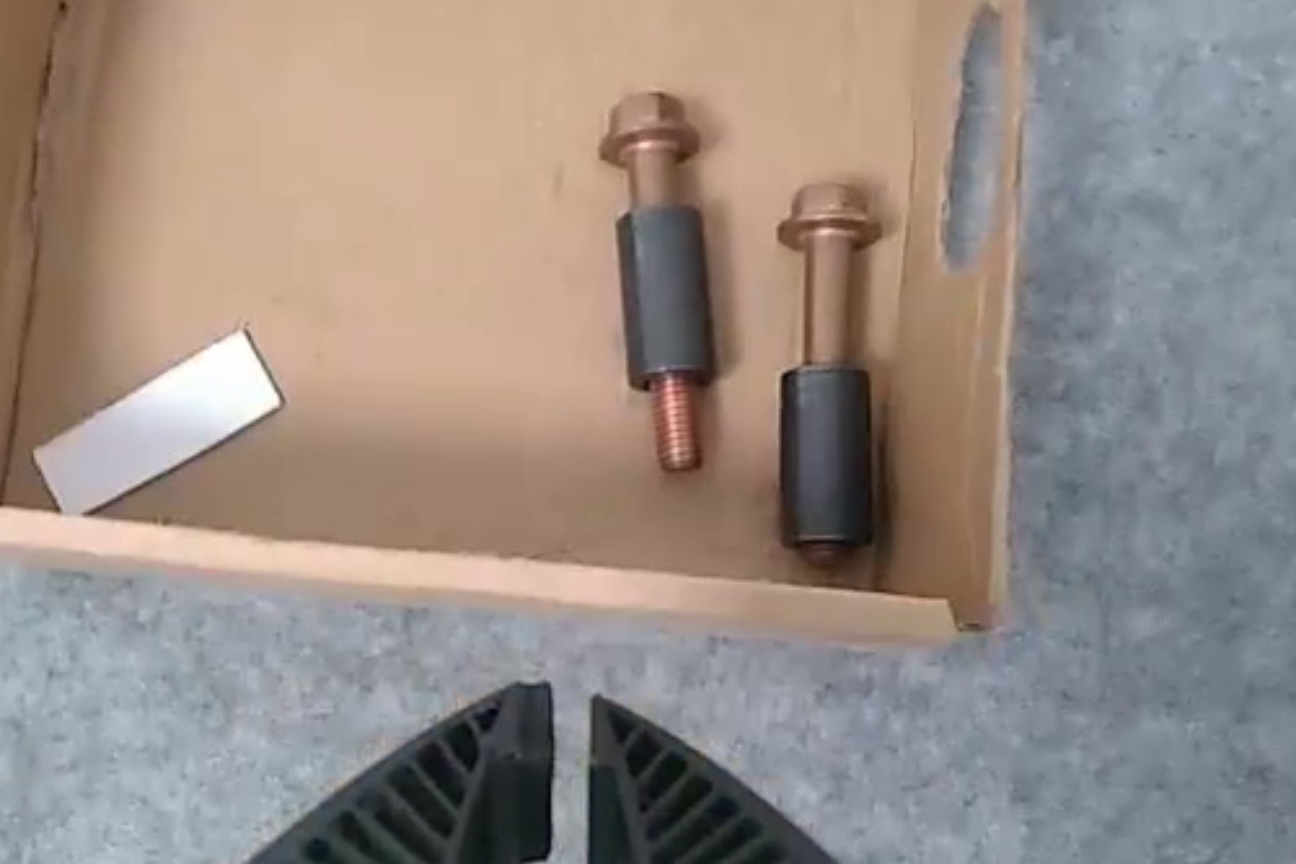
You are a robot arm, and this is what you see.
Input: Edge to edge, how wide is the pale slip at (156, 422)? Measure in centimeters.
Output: My estimate is 1.8 centimeters.
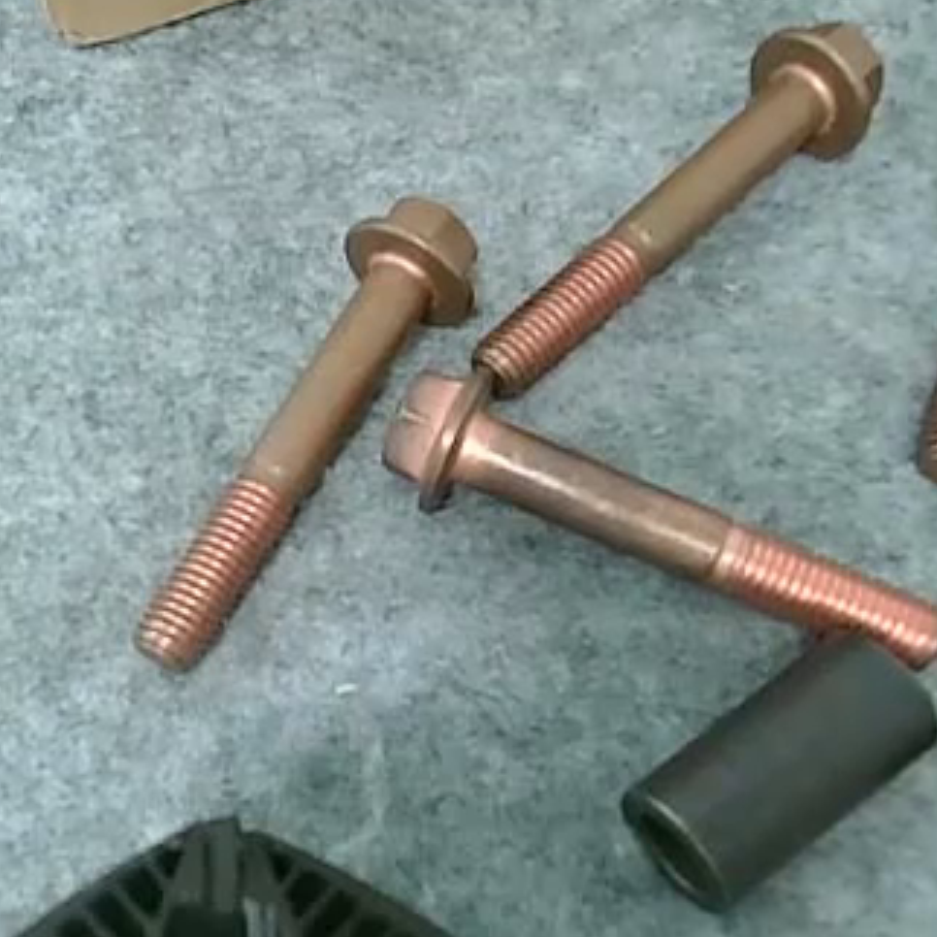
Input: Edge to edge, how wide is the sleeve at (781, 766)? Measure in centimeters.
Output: My estimate is 1.7 centimeters.
